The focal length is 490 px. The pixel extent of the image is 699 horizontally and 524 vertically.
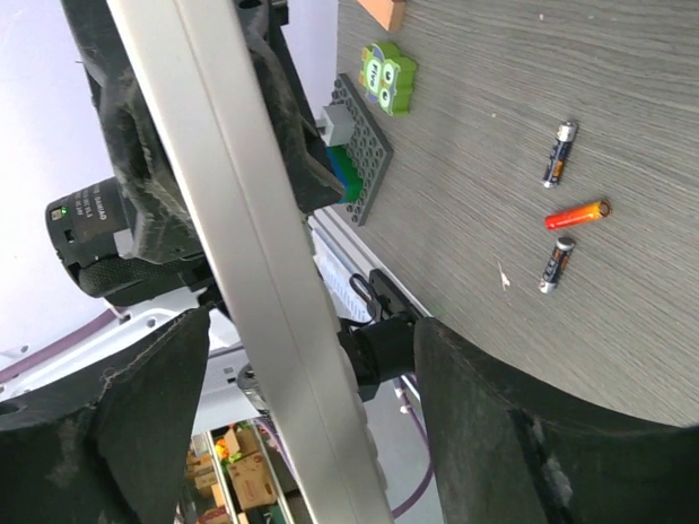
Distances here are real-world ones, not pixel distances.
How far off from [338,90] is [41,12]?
1.037ft

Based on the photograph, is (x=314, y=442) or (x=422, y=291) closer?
(x=314, y=442)

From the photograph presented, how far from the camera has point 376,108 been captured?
0.52 metres

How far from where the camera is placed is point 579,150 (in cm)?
30.9

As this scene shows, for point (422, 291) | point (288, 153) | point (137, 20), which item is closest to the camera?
point (137, 20)

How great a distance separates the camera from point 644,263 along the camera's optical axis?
11.33 inches

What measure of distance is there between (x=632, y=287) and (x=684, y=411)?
0.244 feet

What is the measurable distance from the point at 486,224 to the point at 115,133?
35.1cm

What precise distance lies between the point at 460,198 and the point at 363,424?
1.109 ft

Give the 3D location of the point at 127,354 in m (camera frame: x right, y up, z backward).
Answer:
(-0.047, -0.019, -0.100)

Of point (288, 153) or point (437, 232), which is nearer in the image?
point (288, 153)

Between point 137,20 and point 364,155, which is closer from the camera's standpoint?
point 137,20

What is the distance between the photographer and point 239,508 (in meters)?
3.60

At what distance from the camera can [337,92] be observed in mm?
564

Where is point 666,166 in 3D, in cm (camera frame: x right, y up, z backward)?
(16.6, 5.0, -26.4)

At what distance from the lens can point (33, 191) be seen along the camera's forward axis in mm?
563

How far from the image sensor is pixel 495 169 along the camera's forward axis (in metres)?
0.38

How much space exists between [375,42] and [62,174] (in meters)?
0.40

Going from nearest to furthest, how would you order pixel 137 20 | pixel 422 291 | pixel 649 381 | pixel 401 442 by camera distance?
pixel 137 20 < pixel 649 381 < pixel 422 291 < pixel 401 442

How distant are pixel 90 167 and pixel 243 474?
3.71m

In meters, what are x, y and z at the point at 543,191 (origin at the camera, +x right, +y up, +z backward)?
(0.132, 0.048, -0.341)

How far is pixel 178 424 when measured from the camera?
0.371 ft

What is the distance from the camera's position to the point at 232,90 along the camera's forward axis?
83 millimetres
